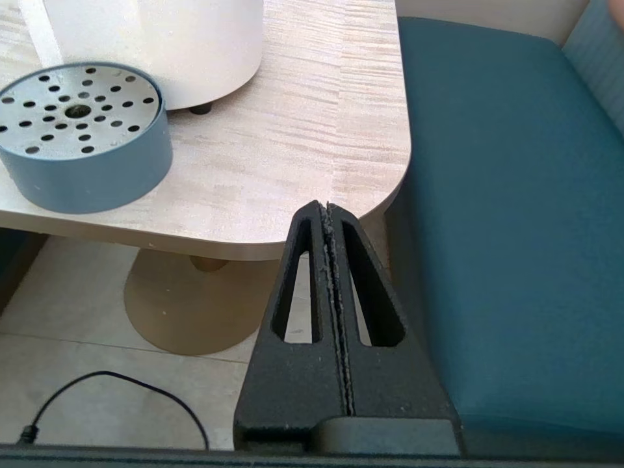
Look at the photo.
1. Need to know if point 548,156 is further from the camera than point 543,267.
yes
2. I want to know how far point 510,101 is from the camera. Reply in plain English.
It's about 0.909 metres away.
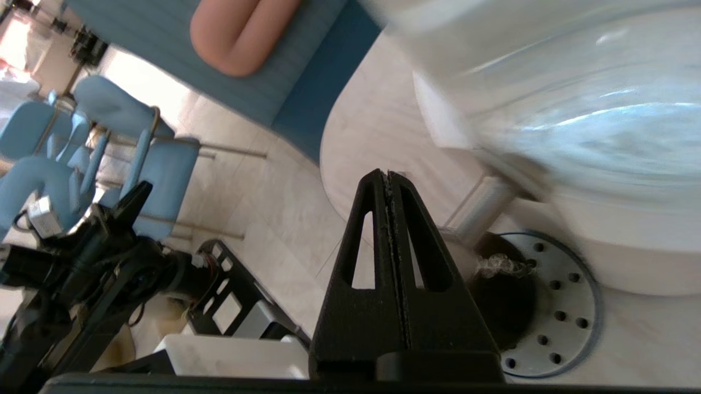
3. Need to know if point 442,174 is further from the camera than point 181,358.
yes
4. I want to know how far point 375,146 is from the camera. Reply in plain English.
It's about 0.483 metres away.
